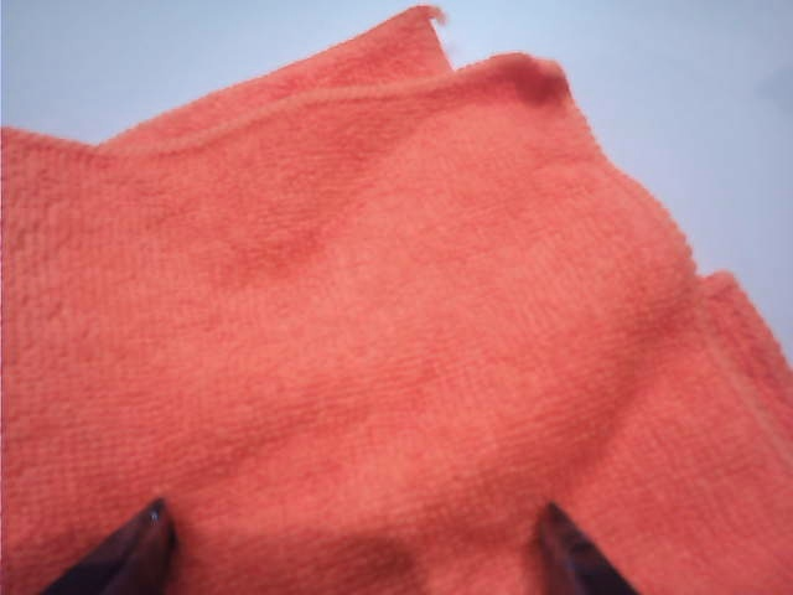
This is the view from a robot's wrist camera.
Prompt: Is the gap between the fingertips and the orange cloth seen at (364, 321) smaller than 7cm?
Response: yes

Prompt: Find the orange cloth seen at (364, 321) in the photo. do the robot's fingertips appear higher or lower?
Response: lower

